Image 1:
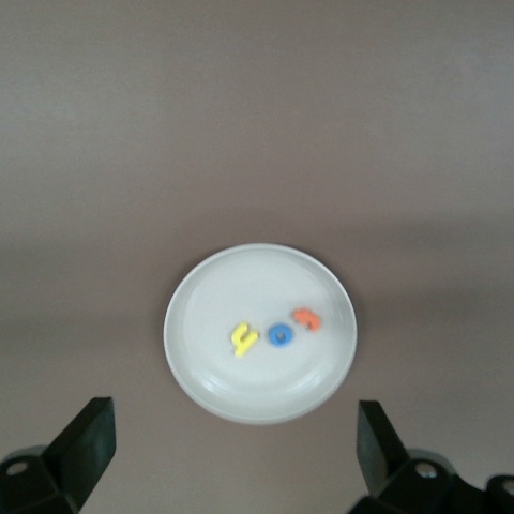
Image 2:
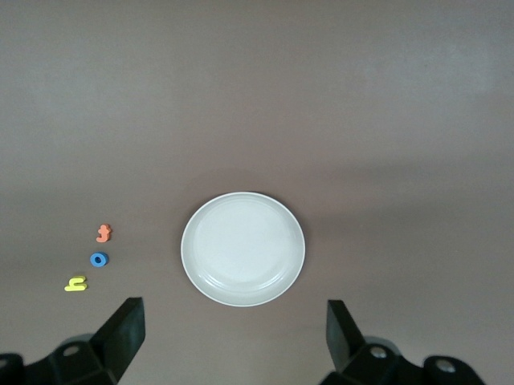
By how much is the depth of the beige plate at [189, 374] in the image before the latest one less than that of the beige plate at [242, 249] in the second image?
7.3 cm
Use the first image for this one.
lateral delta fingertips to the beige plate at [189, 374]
left: 6.9 cm
